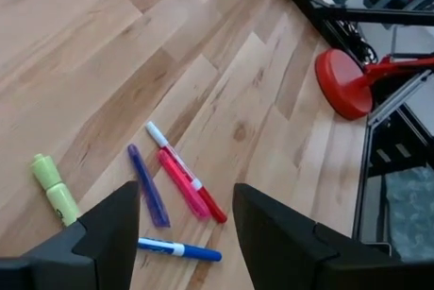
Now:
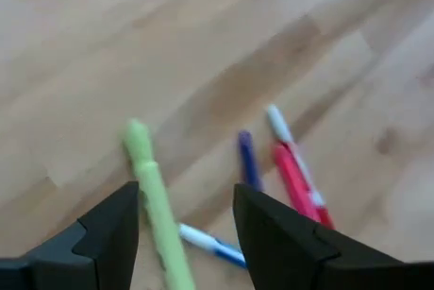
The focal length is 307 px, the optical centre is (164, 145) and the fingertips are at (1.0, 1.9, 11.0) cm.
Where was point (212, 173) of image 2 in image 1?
[113, 183]
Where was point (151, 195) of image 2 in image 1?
[65, 210]
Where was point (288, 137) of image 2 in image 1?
[166, 143]
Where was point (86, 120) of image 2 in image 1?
out of view
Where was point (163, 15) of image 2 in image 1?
[45, 67]
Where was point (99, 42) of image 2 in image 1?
out of view
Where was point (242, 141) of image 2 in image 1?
[132, 153]
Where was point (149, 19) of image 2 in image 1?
[33, 71]
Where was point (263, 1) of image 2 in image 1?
[125, 43]
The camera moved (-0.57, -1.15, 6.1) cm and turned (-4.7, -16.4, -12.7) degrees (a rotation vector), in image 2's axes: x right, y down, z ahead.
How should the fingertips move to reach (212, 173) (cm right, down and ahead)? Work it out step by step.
Match in image 1: (113, 183)
Lens distortion: small
Corrected for the turn = (113, 183) rotated by (4.7, 16.4, 12.7) degrees = (197, 155)
Parallax in y = 155 − 173 = -18 px
Pixels from centre = 155 − 145 = 10 px
Depth = (focal length × move down − pixels from centre × move ahead) / parallax = (307 × (-1.15) − 10 × 6.1) / (-18) = (-353.05 − 61) / (-18) = -414.05 / (-18) = 23.0 cm
Right of the camera = (x − centre x) × depth / focal length = (212 − 164) × 23.0 / 307 = 3.6 cm
Down from the camera = (y − centre y) × depth / focal length = (173 − 145) × 23.0 / 307 = 2.1 cm
From the fingertips = (right, down, depth) − fingertips = (3.6, 2.1, 23.0) − (1.0, 1.9, 11.0) = (2.6, 0.2, 12.0) cm
Between the fingers? no
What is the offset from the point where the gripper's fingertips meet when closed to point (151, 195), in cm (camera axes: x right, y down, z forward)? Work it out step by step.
Match in image 1: (65, 210)
Lens distortion: small
Corrected for the turn = (65, 210) rotated by (4.7, 16.4, 12.7) degrees = (148, 169)
Parallax in y = 169 − 195 = -26 px
Pixels from centre = 169 − 145 = 24 px
Depth = (focal length × move down − pixels from centre × move ahead) / parallax = (307 × (-1.15) − 24 × 6.1) / (-26) = (-353.05 − 146.4) / (-26) = -499.45 / (-26) = 19.2 cm
Right of the camera = (x − centre x) × depth / focal length = (151 − 164) × 19.2 / 307 = -0.8 cm
Down from the camera = (y − centre y) × depth / focal length = (195 − 145) × 19.2 / 307 = 3.1 cm
From the fingertips = (right, down, depth) − fingertips = (-0.8, 3.1, 19.2) − (1.0, 1.9, 11.0) = (-1.8, 1.2, 8.2) cm
Between the fingers? no
